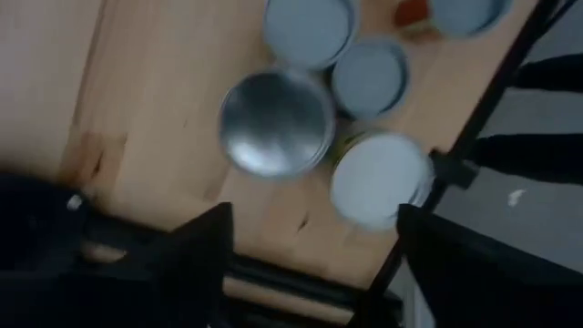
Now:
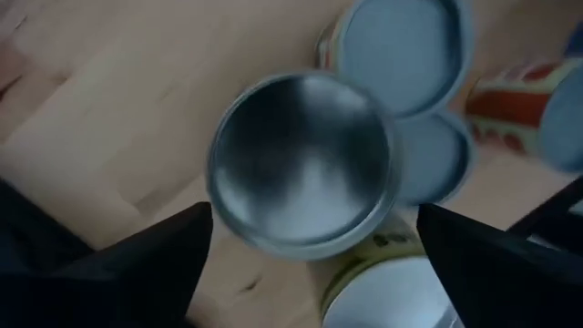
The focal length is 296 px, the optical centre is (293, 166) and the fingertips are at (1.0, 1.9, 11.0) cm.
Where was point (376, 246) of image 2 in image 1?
[346, 144]
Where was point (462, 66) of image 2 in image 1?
[353, 5]
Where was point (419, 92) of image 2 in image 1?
[335, 36]
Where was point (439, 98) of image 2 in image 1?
[349, 36]
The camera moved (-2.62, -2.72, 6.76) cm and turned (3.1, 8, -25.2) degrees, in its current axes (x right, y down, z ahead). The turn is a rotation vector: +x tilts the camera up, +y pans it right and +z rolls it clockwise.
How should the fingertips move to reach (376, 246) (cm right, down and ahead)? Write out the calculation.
Match in image 1: (346, 144)
Lens distortion: small
With the camera's turn undone = (346, 144) rotated by (-3.1, -8, 25.2) degrees = (306, 175)
Shift in y = 175 - 246 = -71 px
Pixels from centre = 175 - 166 = 9 px
Depth = (focal length * move down - pixels from centre * move ahead) / shift = (296 * (-2.72) - 9 * 6.76) / (-71) = (-805.12 - 60.84) / (-71) = -865.96 / (-71) = 12.2 cm
Right of the camera = (x - centre x) * depth / focal length = (376 - 293) * 12.2 / 296 = 3.4 cm
Down from the camera = (y - centre y) * depth / focal length = (246 - 166) * 12.2 / 296 = 3.3 cm
Offset = (right, down, depth) - fingertips = (3.4, 3.3, 12.2) - (1.0, 1.9, 11.0) = (2.4, 1.4, 1.2) cm
Between the fingers? maybe
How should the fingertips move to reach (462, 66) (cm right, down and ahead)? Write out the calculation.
Match in image 1: (353, 5)
Lens distortion: small
With the camera's turn undone = (353, 5) rotated by (-3.1, -8, 25.2) degrees = (367, 59)
Shift in x = 367 - 462 = -95 px
Pixels from centre = 367 - 293 = 74 px
Depth = (focal length * move right - pixels from centre * move ahead) / shift = (296 * (-2.62) - 74 * 6.76) / (-95) = (-775.52 - 500.24) / (-95) = -1275.76 / (-95) = 13.4 cm
Right of the camera = (x - centre x) * depth / focal length = (462 - 293) * 13.4 / 296 = 7.7 cm
Down from the camera = (y - centre y) * depth / focal length = (66 - 166) * 13.4 / 296 = -4.5 cm
Offset = (right, down, depth) - fingertips = (7.7, -4.5, 13.4) - (1.0, 1.9, 11.0) = (6.7, -6.4, 2.4) cm
Between the fingers? no
